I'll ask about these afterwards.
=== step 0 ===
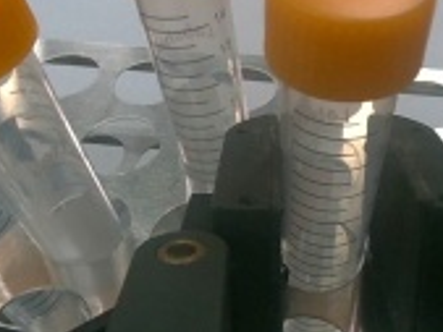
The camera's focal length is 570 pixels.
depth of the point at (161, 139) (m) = 0.134
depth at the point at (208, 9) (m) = 0.098
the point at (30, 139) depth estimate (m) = 0.091
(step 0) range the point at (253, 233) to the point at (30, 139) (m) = 0.039
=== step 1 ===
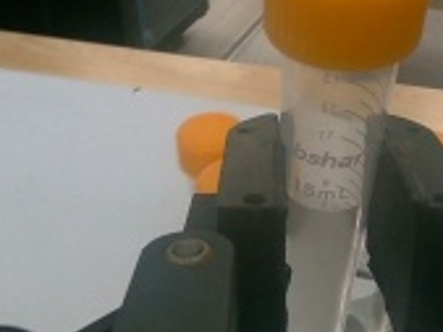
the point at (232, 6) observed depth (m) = 2.383
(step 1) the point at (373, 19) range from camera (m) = 0.063
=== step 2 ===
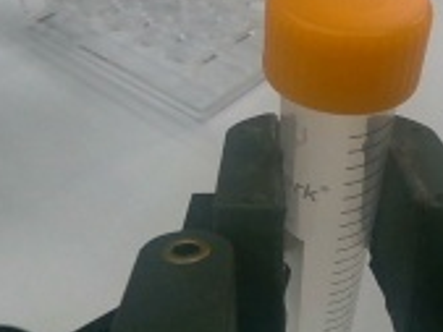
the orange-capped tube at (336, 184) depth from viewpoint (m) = 0.081
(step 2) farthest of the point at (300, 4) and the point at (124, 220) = point at (124, 220)
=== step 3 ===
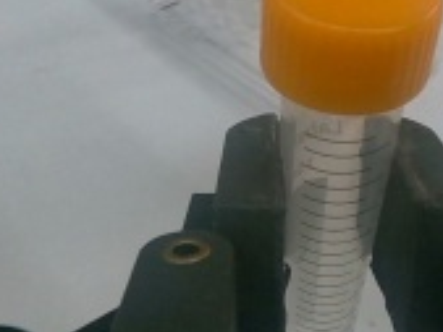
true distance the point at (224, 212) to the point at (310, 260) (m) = 0.022
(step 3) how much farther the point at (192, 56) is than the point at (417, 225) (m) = 0.244
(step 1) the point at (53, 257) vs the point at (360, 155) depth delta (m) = 0.233
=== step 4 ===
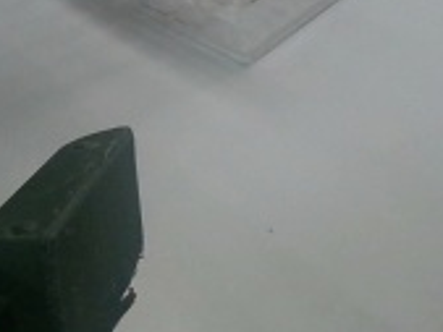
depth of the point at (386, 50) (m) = 0.271
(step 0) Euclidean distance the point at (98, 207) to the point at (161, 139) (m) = 0.030
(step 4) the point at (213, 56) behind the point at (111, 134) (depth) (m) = 0.191
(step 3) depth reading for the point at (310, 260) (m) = 0.091
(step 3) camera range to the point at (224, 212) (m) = 0.076
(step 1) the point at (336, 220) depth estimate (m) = 0.089
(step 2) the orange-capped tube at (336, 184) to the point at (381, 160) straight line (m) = 0.008
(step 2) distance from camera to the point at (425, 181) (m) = 0.078
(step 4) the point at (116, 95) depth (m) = 0.280
